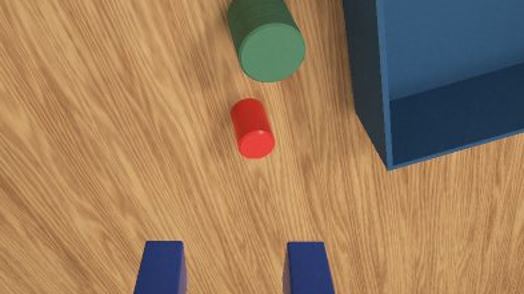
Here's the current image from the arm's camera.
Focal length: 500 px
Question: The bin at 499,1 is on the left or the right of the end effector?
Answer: right

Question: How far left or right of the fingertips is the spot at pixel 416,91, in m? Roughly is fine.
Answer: 0.14 to the right

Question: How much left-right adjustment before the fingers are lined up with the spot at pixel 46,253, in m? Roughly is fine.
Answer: 0.18 to the left

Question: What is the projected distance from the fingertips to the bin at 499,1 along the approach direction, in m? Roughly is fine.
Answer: 0.27

